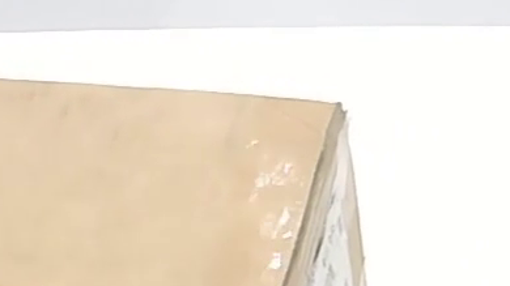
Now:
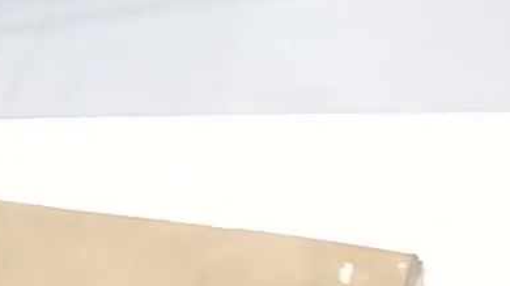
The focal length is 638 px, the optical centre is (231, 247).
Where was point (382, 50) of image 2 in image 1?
[327, 4]
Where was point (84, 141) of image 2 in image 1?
[7, 58]
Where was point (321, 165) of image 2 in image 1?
[254, 78]
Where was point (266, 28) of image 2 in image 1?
out of view
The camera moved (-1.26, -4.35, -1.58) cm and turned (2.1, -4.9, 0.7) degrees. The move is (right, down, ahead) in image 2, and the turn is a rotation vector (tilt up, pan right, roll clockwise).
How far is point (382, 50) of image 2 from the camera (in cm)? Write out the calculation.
Match in image 1: (327, 4)
Lens distortion: too large to triangulate
Depth ~ 123.2 cm
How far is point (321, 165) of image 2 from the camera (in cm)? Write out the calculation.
Match in image 1: (254, 78)
Lens distortion: small
With the camera's turn undone = (254, 78) rotated by (-2.1, 4.9, -0.7) degrees = (307, 101)
Parallax in y = 101 - 165 = -64 px
Pixels from centre = 101 - 247 = -146 px
Depth = (focal length * move down - pixels from centre * move ahead) / parallax = (638 * (-4.35) - (-146) * (-1.58)) / (-64) = (-2775.3 - 230.68) / (-64) = -3005.98 / (-64) = 47.0 cm
